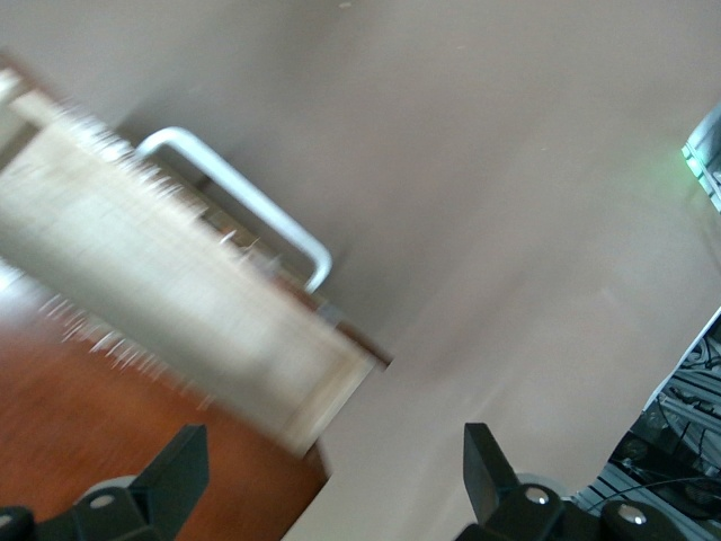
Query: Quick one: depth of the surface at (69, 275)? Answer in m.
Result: 0.339 meters
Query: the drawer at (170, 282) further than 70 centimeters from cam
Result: no
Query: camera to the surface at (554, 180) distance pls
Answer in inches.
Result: 23.1 inches
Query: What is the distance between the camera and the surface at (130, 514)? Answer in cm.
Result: 10.2 centimeters
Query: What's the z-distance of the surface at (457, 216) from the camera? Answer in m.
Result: 0.554 meters
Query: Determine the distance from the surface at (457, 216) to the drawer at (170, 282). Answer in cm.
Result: 34.8 centimeters
